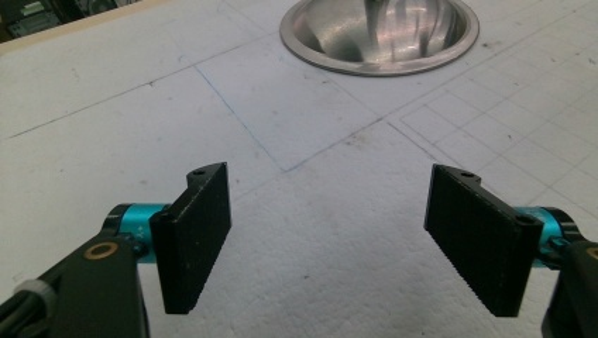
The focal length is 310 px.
Point <567, 247> has a depth from the camera of 6.3 cm.
Point <177, 138> is more remote from the camera than point <385, 259> by 5.6 cm.
Point <254, 55> has a depth from the camera of 23.2 cm.
Relative to point <539, 307>, point <157, 99> is further back by 10.0 cm.
The distance between the camera and point <257, 97> comes out to 19.8 cm.
